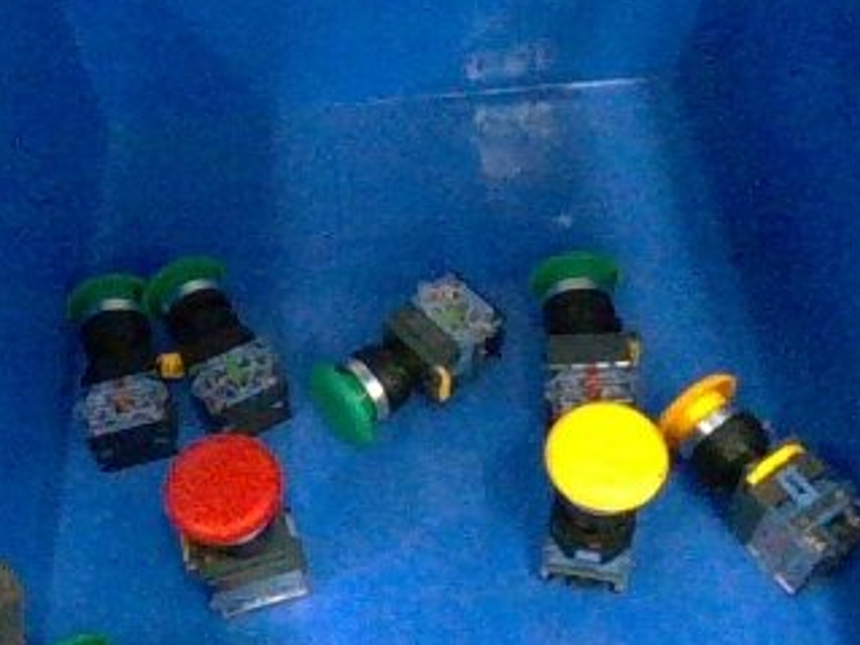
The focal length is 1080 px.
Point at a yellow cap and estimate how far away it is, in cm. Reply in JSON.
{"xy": [605, 454], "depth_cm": 35.9}
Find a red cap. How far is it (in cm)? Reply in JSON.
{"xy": [227, 481], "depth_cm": 36.9}
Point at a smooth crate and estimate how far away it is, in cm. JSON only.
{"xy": [71, 103], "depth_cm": 51.2}
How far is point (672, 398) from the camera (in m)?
0.438
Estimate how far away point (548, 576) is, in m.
0.398
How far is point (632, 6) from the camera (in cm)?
51.8
